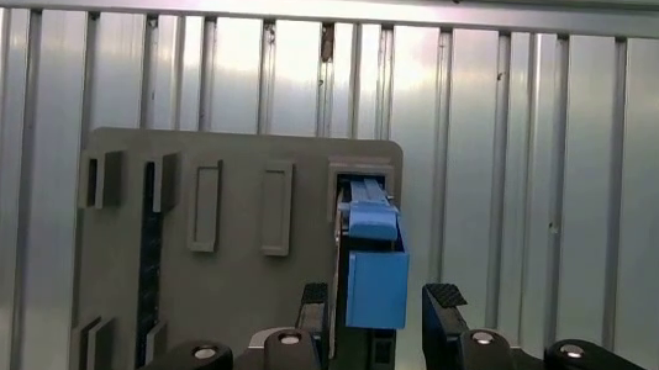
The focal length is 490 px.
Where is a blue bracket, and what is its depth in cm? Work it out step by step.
Pixel: (377, 294)
Edges: (348, 255), (406, 252)
Size in the image = sqrt((406 - 348)**2 + (255 - 252)**2) = 58 px
Physical size ~ 2.0 cm
Distance from the camera = focal length * physical size / size in the image = 490 * 2.0 / 58 = 16.9 cm
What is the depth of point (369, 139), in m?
0.329
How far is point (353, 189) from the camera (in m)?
0.258
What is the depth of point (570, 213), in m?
0.330
